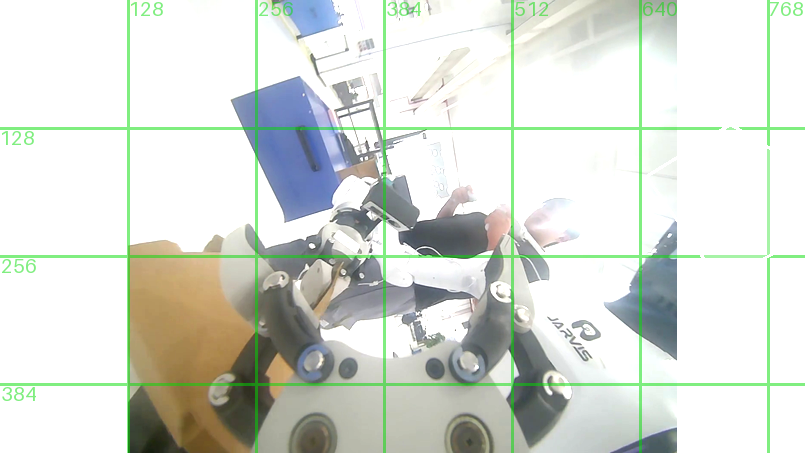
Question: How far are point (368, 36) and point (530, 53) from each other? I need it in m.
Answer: 4.24 metres

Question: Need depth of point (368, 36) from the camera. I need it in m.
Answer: 5.24 metres

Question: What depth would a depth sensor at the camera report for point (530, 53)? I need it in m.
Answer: 4.88 metres

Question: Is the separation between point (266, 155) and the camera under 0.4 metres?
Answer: no

